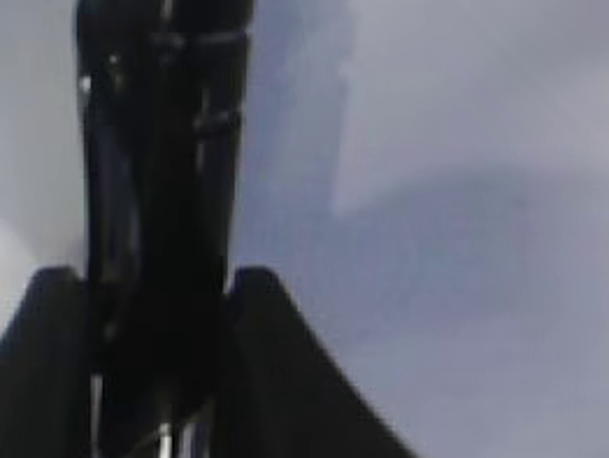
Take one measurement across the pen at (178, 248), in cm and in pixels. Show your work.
Physical size ≈ 1.3 cm
Edge pixels: (86, 239), (228, 253)
Size in pixels = √((228 - 86)² + (253 - 239)²) = 143 px
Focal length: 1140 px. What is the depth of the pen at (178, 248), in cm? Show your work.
Depth = focal length × physical size / size in pixels = 1140 × 1.3 / 143 = 10.4 cm
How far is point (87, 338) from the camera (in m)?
0.101
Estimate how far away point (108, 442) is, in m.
0.111
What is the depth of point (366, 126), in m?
0.122
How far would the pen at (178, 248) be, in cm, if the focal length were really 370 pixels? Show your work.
Depth = focal length × physical size / size in pixels = 370 × 1.3 / 143 = 3.4 cm
